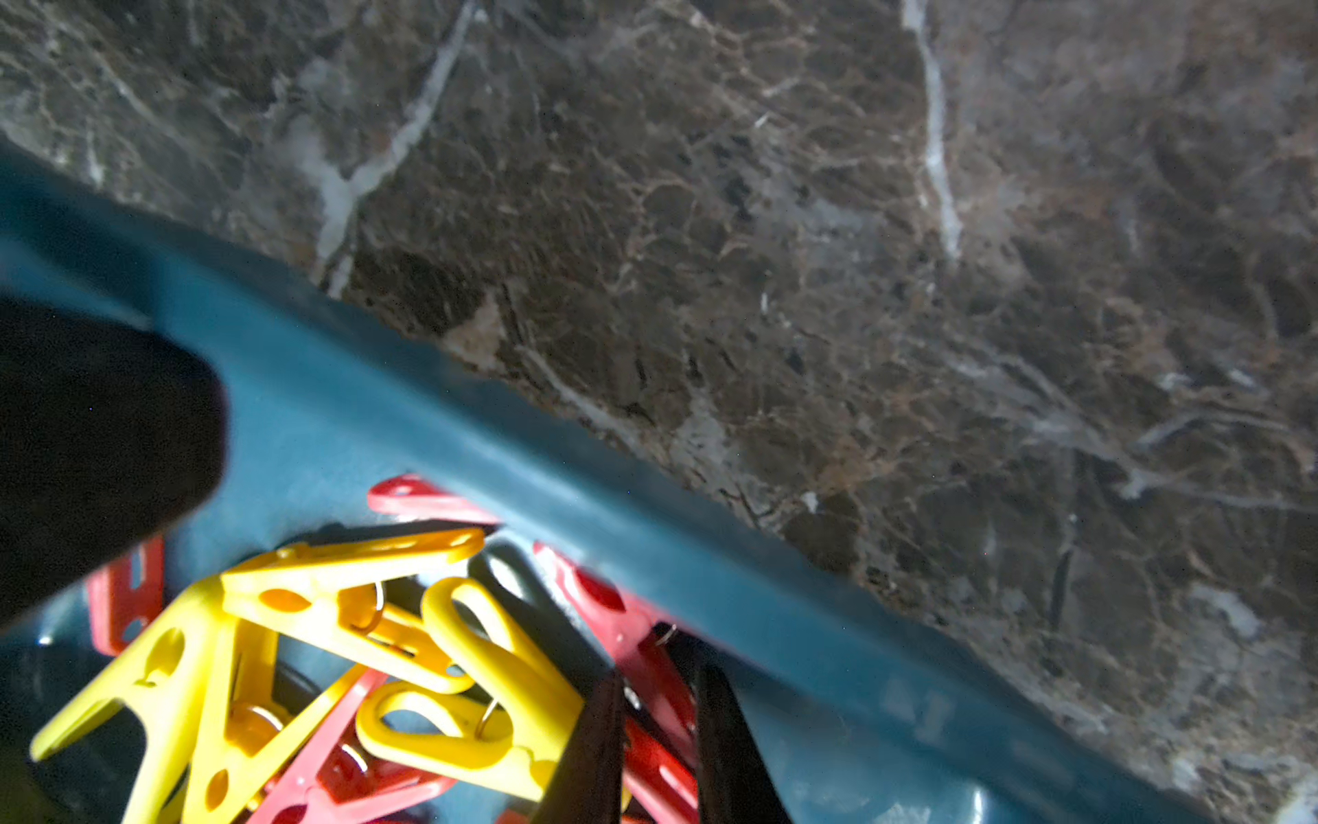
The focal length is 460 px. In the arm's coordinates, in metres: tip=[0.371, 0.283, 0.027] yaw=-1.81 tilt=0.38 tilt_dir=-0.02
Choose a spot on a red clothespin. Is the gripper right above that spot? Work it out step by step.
Red clothespin: pixel (653, 685)
Going straight down, the gripper lands at: (654, 687)
Offset right in the image ≈ 0.000 m
Offset up in the image ≈ 0.001 m
Image right, in the arm's axes = (cos(yaw), sin(yaw)) = (cos(-1.81), sin(-1.81)) = (-0.237, -0.972)
Image up, in the arm's axes = (-sin(yaw), cos(yaw)) = (0.972, -0.237)
Move = offset right · image right + offset up · image up = 0.000 · (-0.237, -0.972) + 0.001 · (0.972, -0.237) = (0.001, 0.000) m
Goal = tip + move = (0.371, 0.283) + (0.001, 0.000) = (0.372, 0.283) m
Length of the move = √(0.001² + 0.000²) = 0.001 m
Lined up (within 0.02 m)? 0.001 < 0.02, so yes
